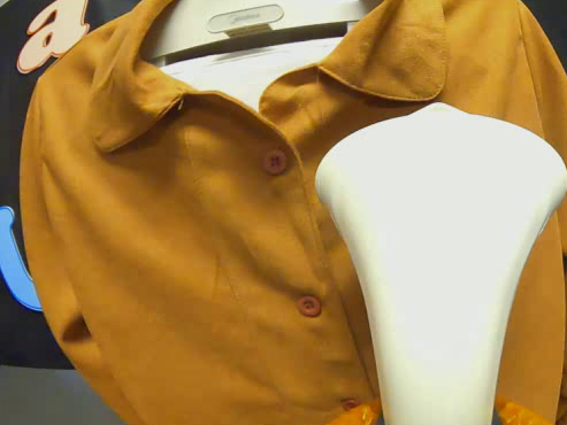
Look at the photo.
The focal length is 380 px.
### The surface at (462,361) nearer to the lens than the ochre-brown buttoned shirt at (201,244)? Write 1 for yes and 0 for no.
1

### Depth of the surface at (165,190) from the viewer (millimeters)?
The depth is 236 millimeters.

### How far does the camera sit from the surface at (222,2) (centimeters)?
Maybe 22.5 centimeters.

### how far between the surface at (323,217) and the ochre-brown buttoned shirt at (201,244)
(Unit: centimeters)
approx 8.1 centimeters

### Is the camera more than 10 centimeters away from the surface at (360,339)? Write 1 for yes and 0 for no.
1

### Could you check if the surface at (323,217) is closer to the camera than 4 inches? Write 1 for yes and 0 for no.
0

